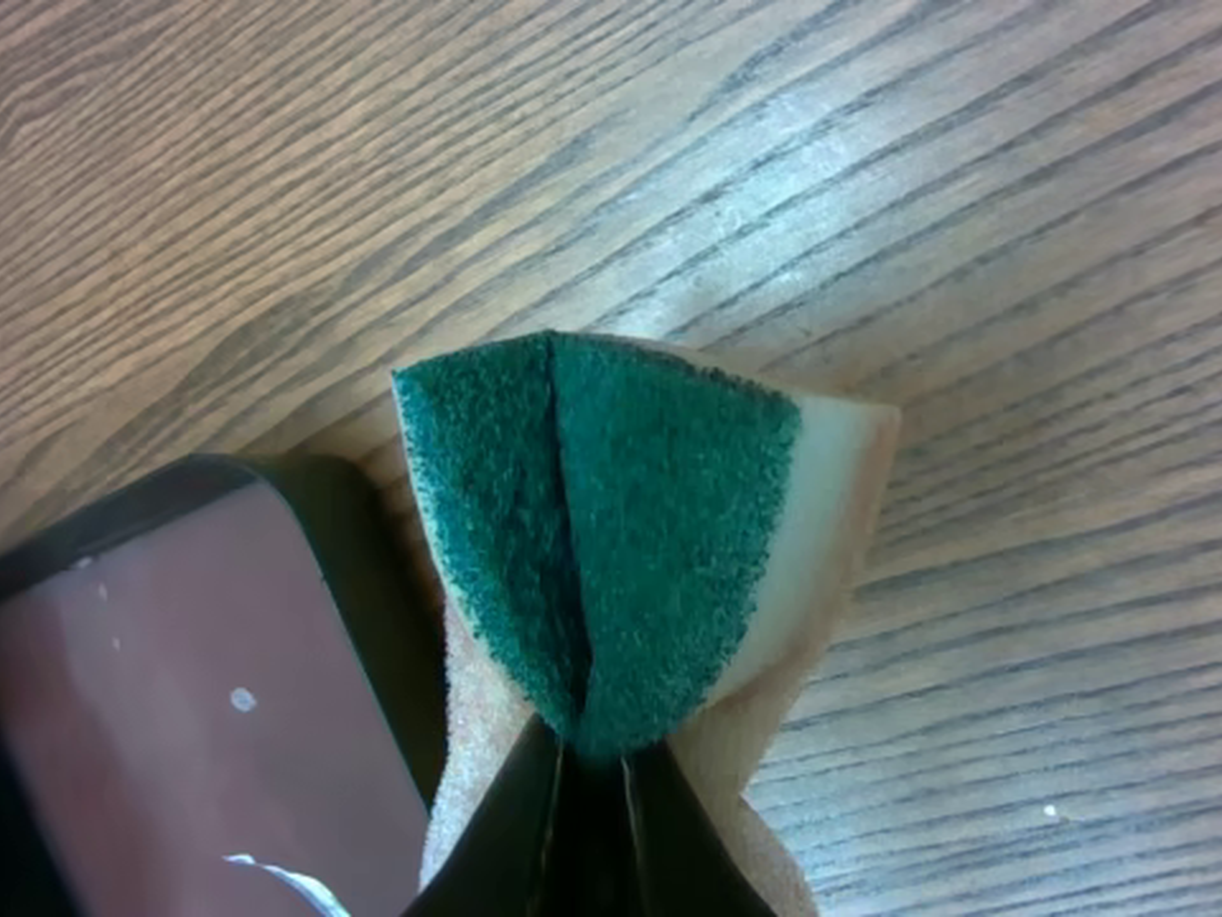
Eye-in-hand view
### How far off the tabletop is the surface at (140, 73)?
0 millimeters

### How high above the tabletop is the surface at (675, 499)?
108 millimeters

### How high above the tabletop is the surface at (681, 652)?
113 millimeters

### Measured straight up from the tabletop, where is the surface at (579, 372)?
110 millimeters

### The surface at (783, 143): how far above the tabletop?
0 millimeters

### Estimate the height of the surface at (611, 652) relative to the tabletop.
117 millimeters

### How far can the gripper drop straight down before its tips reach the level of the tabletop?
109 millimeters

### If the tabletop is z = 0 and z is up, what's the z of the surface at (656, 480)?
109 millimeters

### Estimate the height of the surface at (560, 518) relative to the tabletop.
116 millimeters

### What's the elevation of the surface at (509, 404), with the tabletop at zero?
114 millimeters

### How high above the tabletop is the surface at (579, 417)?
112 millimeters

